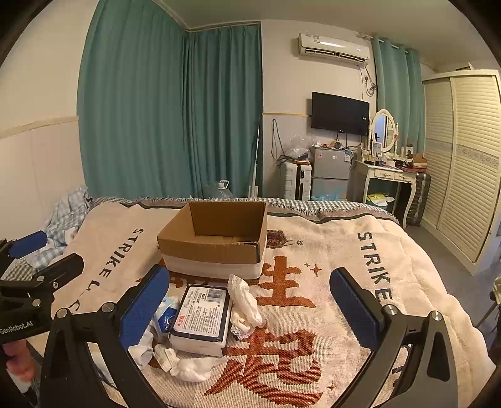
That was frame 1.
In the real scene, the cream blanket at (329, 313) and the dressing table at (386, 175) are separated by 1.95 meters, point to point.
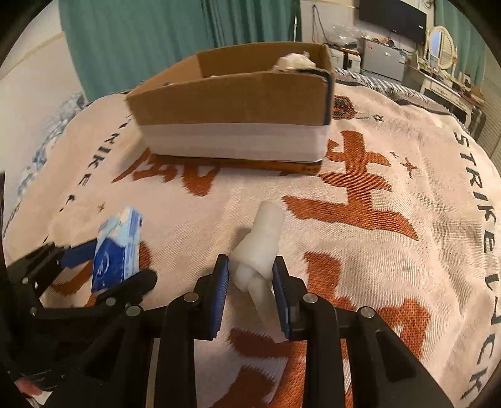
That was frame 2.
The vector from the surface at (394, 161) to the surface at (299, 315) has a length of 0.23 meters.
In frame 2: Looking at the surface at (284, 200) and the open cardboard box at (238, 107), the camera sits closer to the open cardboard box at (238, 107).
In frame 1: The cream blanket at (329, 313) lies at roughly 0.31 meters from the camera.
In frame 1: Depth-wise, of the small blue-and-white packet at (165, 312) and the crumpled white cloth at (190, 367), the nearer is the crumpled white cloth.
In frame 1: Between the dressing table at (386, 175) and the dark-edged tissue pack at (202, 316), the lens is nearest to the dark-edged tissue pack.
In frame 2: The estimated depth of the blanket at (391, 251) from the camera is 0.13 meters.
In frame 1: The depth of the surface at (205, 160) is 2.31 meters.
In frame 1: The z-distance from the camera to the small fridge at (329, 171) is 1.78 meters.
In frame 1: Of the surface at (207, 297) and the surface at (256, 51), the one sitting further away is the surface at (256, 51).
